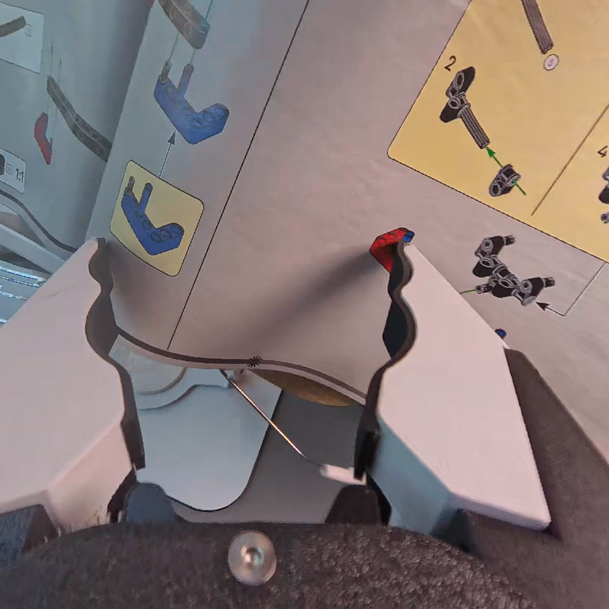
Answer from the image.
### How far from the camera would you say the spot at (524, 428) is?
77 mm

### Where along the depth axis is the spot at (459, 300), counting from the camera?
105 mm

### Could you work out the distance between the spot at (447, 432) and the spot at (46, 423)?
68 mm

### What's the additional depth of the spot at (217, 126) compared with the spot at (46, 423)?
53 mm

### What depth does the camera see the spot at (447, 432) at?
75 mm

### Tell me how far into the scene the spot at (524, 563) sits, measured from the camera.
60 mm

